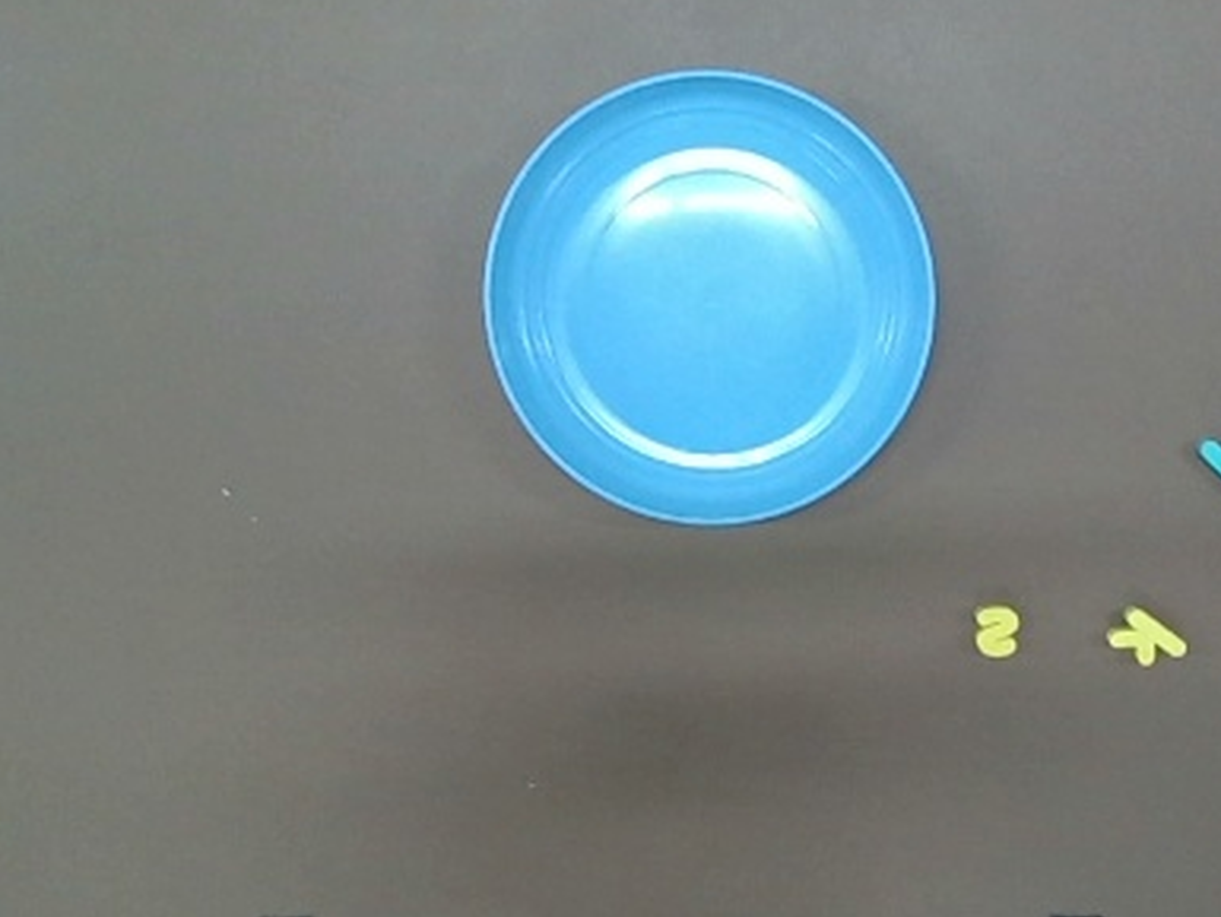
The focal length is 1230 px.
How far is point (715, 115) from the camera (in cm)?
53.6
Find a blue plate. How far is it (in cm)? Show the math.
Pixel: (708, 258)
Endpoints: (710, 74), (710, 525)
Size in the image = 525 - 74 = 451 px
Actual size: about 19.7 cm
Distance = focal length * actual size / size in the image = 1230 * 19.7 / 451 = 53.7 cm
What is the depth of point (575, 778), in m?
0.604
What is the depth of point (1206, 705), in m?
0.595
